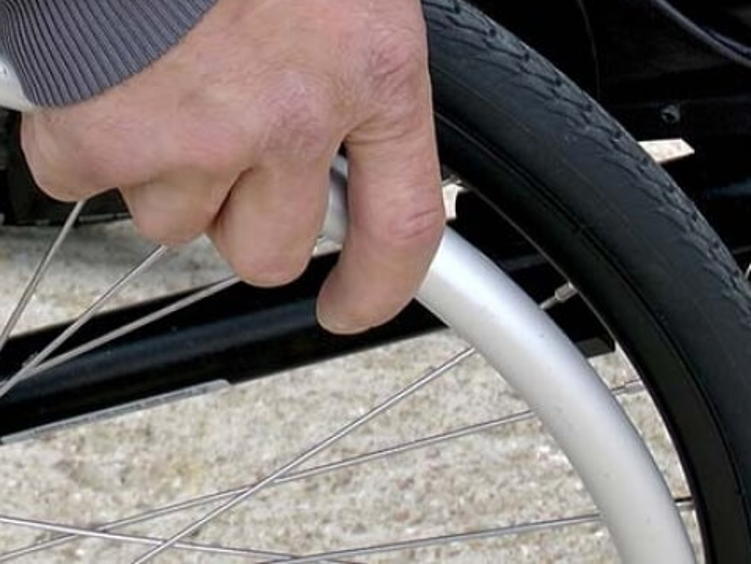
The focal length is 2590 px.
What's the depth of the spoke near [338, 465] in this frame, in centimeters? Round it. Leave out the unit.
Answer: 87
